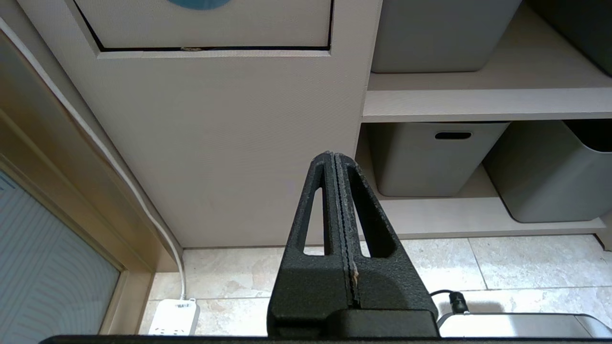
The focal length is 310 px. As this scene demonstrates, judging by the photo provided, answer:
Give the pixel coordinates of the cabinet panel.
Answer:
(225,143)

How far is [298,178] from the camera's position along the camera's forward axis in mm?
590

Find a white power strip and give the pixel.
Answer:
(174, 317)
